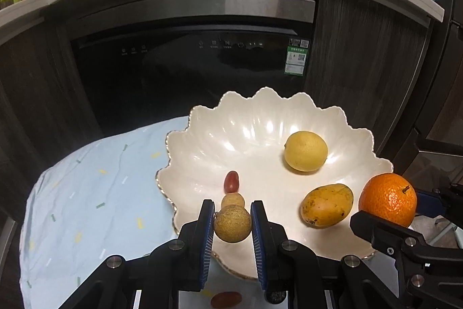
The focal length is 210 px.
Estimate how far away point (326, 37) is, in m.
0.354
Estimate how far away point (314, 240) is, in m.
0.212
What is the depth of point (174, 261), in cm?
7.0
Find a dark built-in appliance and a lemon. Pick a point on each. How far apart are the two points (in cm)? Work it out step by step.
Dark built-in appliance: at (194, 66), depth ≈ 43.1 cm
Lemon: at (306, 151), depth ≈ 25.3 cm
Offset in the image plane ≈ 26.3 cm
Depth offset = 43.1 − 25.3 = 17.8 cm
Distance = √(offset in the image plane² + depth offset²) = √(26.3² + 17.8²) = 31.8 cm
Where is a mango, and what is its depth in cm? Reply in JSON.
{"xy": [328, 206], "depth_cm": 20.8}
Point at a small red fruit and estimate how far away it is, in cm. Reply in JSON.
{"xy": [232, 181], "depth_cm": 25.4}
